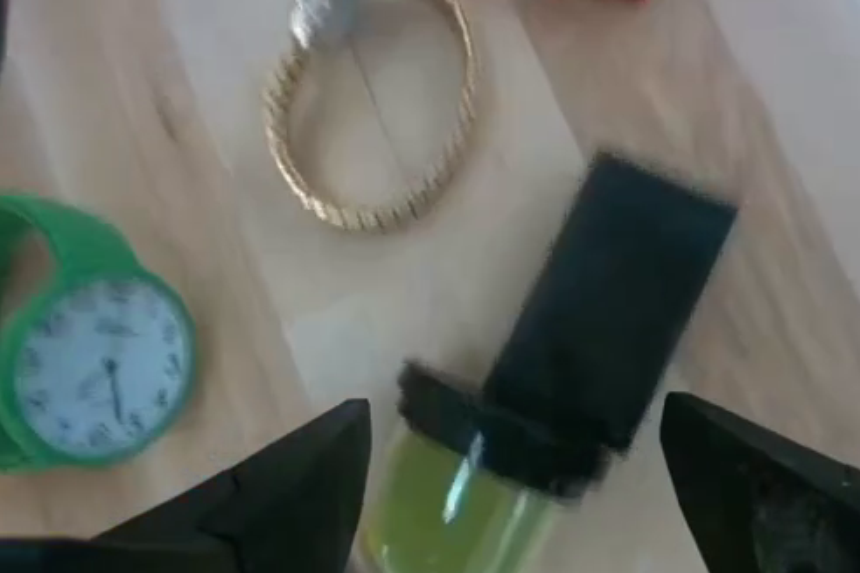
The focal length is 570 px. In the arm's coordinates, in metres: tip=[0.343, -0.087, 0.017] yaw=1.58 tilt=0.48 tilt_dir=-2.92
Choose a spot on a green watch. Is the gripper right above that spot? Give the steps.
Green watch: pixel (55, 385)
Where the gripper would land: (525, 417)
Error right in the image ≈ -0.094 m
Error up in the image ≈ 0.007 m
Image right, in the arm's axes = (cos(yaw), sin(yaw)) = (cos(1.58), sin(1.58)) = (-0.009, 1.000)
Image up, in the arm's axes = (-sin(yaw), cos(yaw)) = (-1.000, -0.009)
Move = error right × image right + error up × image up = -0.094 × (-0.009, 1.000) + 0.007 × (-1.000, -0.009) = (-0.006, -0.094) m
New position = tip + move = (0.343, -0.087) + (-0.006, -0.094) = (0.337, -0.181) m
Distance to move = √((-0.006)² + (-0.094)²) = 0.094 m
Lined up (within 0.02 m)? 0.094 ≥ 0.02, so no
